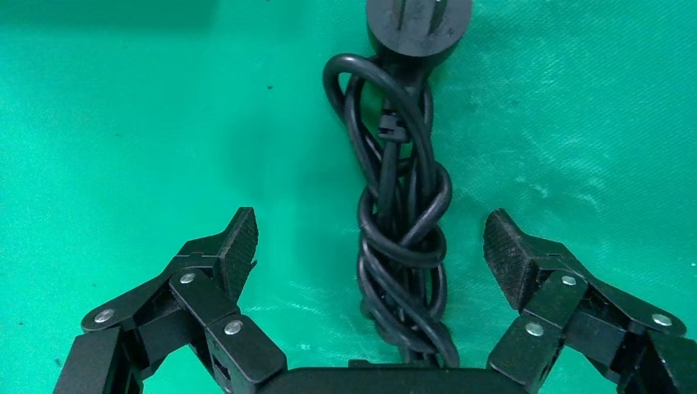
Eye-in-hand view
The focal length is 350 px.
depth of the spot at column 318, row 84
Answer in inches. Roughly is fine. Number only. Answer: 6
depth of the spot at column 313, row 67
Answer in inches. Roughly is fine. Number only. Answer: 6
